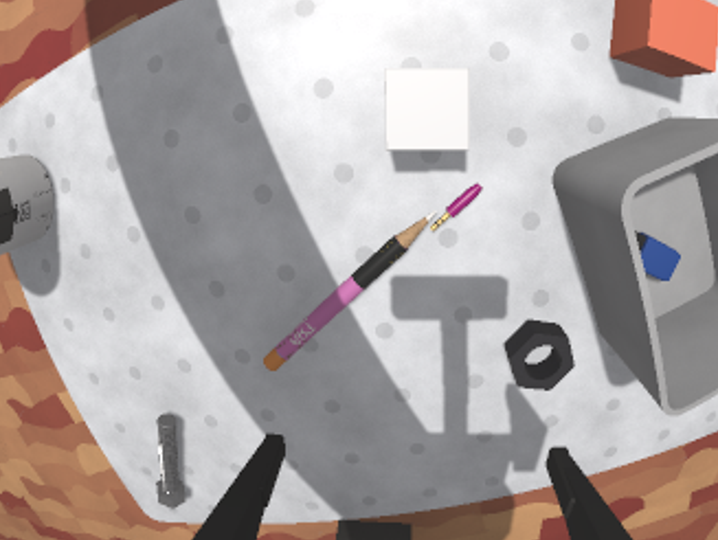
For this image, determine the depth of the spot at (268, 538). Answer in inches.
approx. 13.9 inches
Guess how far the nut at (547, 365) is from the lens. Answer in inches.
approx. 10.2 inches
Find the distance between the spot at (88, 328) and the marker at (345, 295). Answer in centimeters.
approx. 21.3 centimeters
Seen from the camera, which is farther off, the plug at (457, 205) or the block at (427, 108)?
the plug
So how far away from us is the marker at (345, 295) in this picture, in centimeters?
approx. 25.4 centimeters
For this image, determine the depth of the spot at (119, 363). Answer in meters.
approx. 0.305 meters
